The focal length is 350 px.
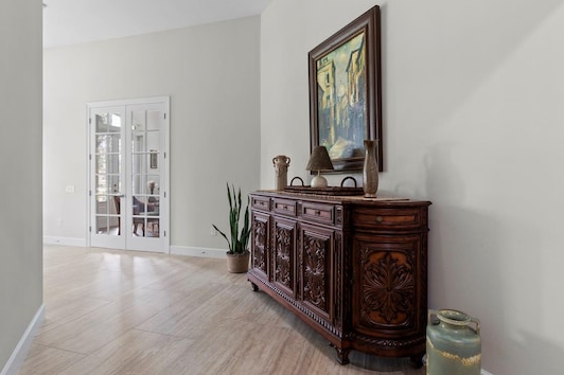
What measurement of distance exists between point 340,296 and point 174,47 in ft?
15.4

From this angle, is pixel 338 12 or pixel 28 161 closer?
pixel 28 161

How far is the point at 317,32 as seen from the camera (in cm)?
352

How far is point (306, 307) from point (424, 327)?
79cm

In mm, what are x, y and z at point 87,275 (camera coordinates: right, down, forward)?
(-2328, 1061, 4084)

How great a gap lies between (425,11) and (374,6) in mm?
478

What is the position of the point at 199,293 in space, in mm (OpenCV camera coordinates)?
(-831, 1079, 3464)

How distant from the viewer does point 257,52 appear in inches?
192

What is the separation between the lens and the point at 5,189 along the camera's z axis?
198 cm

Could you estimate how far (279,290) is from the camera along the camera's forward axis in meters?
2.89

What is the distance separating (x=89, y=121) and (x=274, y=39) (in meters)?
3.48

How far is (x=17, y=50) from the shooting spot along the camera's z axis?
7.07 feet

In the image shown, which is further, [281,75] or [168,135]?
[168,135]

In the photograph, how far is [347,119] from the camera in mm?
2997

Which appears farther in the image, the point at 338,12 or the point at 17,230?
the point at 338,12

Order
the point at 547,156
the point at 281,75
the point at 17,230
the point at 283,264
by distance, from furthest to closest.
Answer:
the point at 281,75, the point at 283,264, the point at 17,230, the point at 547,156

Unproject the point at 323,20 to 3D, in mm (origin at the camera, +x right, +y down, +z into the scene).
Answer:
(410, -1632, 3409)

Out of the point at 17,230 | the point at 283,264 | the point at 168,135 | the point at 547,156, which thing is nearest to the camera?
the point at 547,156

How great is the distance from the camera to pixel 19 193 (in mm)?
2223

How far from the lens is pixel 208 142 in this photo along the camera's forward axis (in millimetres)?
5127

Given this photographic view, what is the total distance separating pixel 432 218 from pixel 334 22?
2.07 meters

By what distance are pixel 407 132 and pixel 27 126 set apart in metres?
2.62

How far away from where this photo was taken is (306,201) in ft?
8.30
